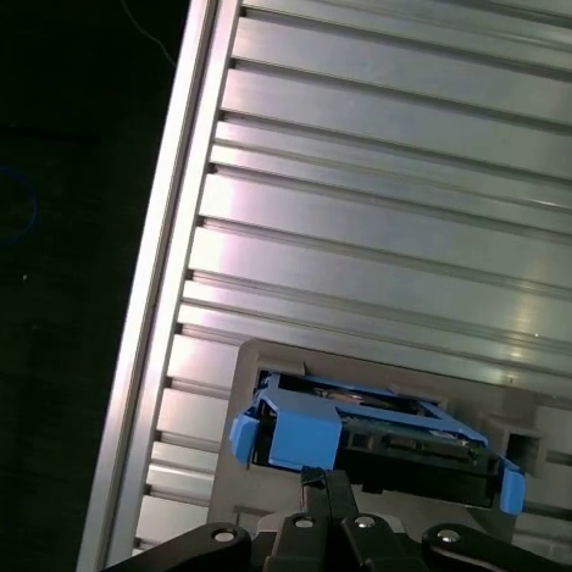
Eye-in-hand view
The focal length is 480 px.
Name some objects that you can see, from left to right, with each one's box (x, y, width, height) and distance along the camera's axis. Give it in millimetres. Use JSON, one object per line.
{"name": "gray plastic tray", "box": [209, 340, 334, 199], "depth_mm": 338}
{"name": "blue hard drive caddy", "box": [231, 371, 295, 144], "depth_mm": 196}

